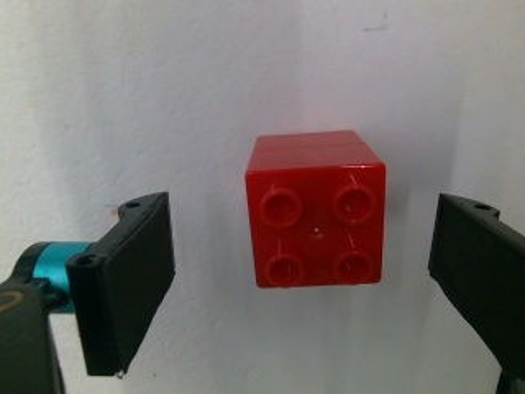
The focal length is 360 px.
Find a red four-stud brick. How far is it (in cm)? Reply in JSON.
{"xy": [315, 210], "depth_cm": 7.9}
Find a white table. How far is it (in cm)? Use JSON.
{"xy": [43, 99], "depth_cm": 11.8}
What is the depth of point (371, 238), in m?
0.08
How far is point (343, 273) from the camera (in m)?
0.08
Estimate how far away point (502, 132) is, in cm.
11.3
